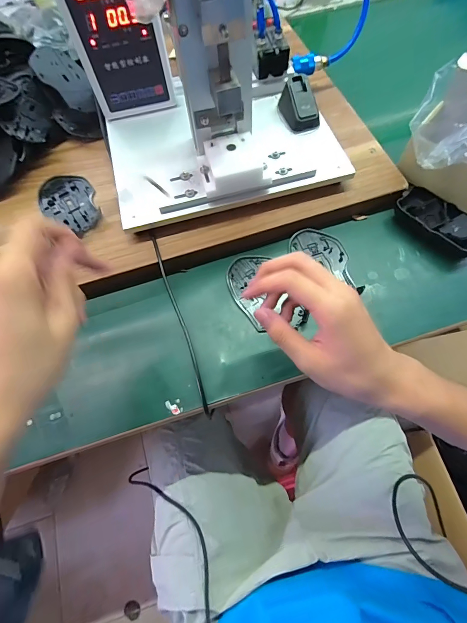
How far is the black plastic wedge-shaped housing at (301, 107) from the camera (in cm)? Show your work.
Edges: (290, 75), (307, 131)
Actual size ≈ 8.1 cm
Size in pixels = √((307 − 290)² + (131 − 75)²) = 59 px
Focal length ≈ 320 px
Depth = focal length × actual size / size in pixels = 320 × 8.1 / 59 = 43.9 cm
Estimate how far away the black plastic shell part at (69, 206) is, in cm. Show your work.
Edges: (39, 208), (100, 208)
Actual size ≈ 8.4 cm
Size in pixels = 100 − 39 = 61 px
Depth = focal length × actual size / size in pixels = 320 × 8.4 / 61 = 44.1 cm
